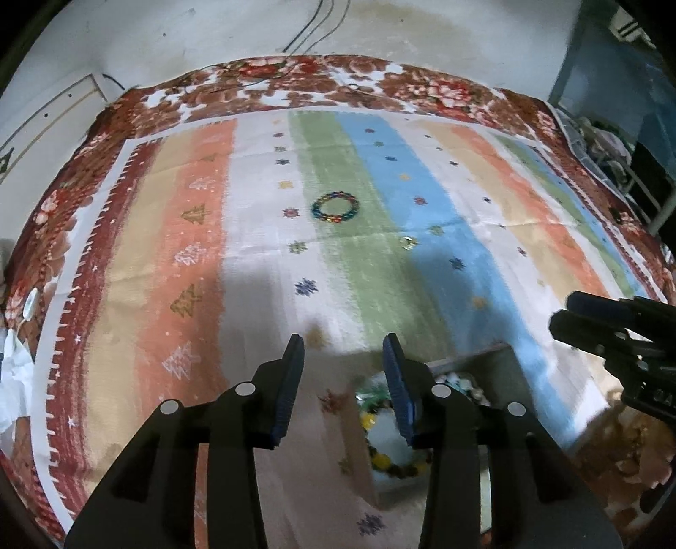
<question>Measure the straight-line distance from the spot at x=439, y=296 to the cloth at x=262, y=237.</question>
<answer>Roughly 217 mm</answer>
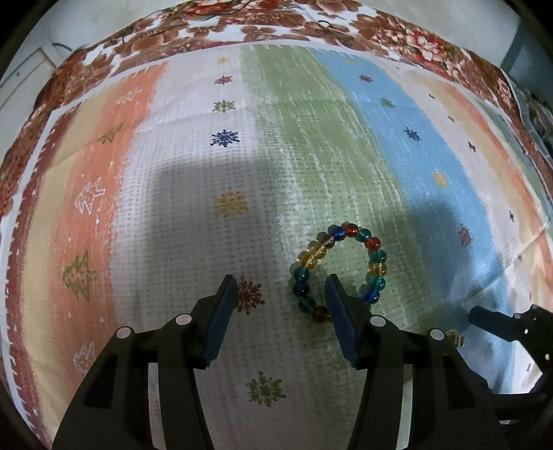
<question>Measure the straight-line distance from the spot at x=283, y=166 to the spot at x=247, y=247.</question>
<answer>Roughly 65 mm</answer>
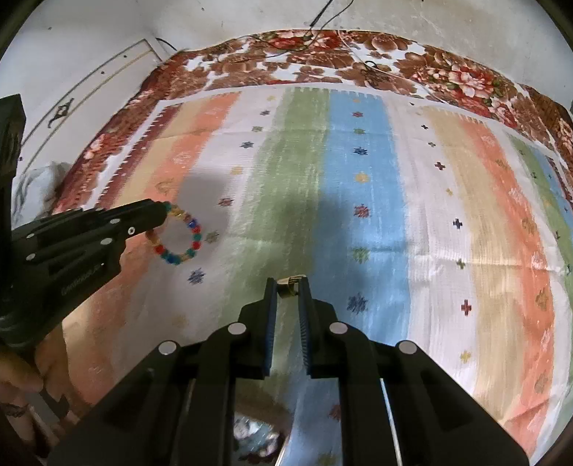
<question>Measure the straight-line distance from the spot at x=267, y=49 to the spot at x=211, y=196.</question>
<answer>Roughly 668 mm</answer>
